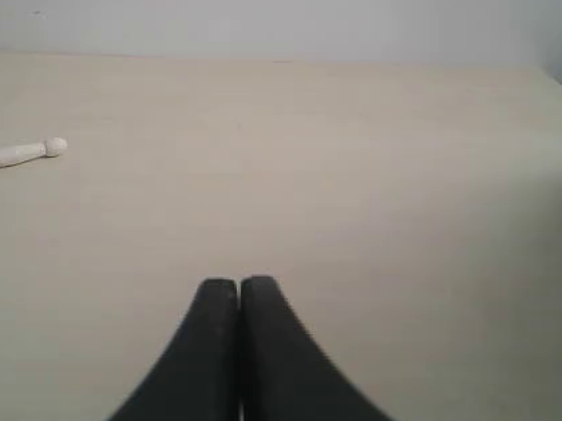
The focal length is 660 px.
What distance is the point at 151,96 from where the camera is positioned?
59.9 cm

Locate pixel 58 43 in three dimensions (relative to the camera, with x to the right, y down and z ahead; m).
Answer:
(-0.229, -0.171, 0.653)

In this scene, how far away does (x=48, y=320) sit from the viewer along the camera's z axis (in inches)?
14.36

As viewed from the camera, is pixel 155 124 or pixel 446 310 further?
pixel 155 124

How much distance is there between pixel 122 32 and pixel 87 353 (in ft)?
1.32

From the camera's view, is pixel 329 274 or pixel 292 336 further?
pixel 329 274

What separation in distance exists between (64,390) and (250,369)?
26.3cm

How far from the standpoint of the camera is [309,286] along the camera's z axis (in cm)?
41.4

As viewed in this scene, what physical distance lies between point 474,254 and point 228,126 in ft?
0.75

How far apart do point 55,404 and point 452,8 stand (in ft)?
1.78

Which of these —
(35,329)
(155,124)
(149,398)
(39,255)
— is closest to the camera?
(149,398)

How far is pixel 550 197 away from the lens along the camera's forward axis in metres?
0.53

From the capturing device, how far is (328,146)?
55.8cm

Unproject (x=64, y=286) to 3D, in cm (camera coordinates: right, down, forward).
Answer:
(-12.7, 4.5, 38.7)

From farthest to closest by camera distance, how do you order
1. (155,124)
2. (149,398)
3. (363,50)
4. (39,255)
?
(363,50) → (155,124) → (39,255) → (149,398)

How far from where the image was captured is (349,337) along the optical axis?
1.260 ft

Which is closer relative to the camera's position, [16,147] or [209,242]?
[209,242]

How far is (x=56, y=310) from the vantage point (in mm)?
371

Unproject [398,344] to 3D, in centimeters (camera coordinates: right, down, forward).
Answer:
(6.4, 7.3, 38.4)

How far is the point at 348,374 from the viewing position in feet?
1.19

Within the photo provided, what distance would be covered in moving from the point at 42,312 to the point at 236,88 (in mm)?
328

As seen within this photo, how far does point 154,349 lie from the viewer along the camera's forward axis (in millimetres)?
358

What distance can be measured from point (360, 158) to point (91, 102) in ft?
0.80
